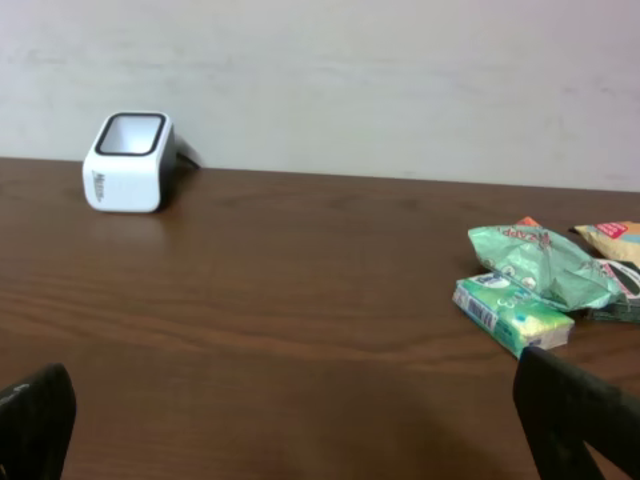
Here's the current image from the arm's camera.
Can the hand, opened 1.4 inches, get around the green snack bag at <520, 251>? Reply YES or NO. NO
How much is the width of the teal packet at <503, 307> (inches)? 1.9 inches
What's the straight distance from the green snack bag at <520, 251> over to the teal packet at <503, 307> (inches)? 2.0 inches
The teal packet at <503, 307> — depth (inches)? 13.1 inches
